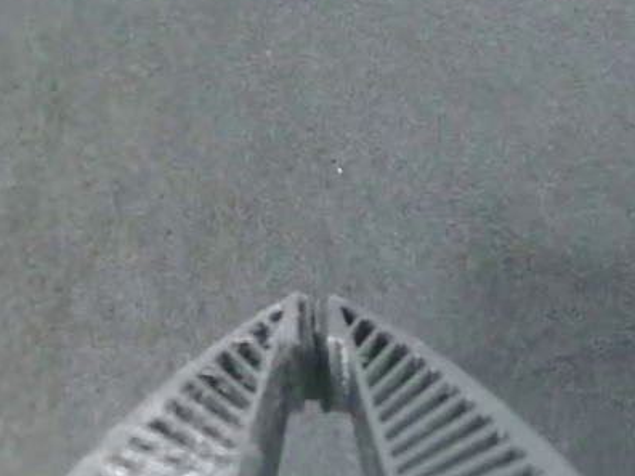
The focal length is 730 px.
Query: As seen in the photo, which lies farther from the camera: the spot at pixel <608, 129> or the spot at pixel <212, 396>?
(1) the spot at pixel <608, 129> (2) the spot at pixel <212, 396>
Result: (1)
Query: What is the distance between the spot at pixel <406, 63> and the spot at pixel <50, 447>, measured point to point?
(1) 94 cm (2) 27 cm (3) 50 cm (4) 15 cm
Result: (4)
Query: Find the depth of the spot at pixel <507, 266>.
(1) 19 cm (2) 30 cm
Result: (1)
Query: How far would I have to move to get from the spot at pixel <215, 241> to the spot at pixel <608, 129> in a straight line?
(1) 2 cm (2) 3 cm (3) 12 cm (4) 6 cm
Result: (3)
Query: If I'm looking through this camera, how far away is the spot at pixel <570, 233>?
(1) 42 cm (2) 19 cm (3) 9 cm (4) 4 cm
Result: (2)
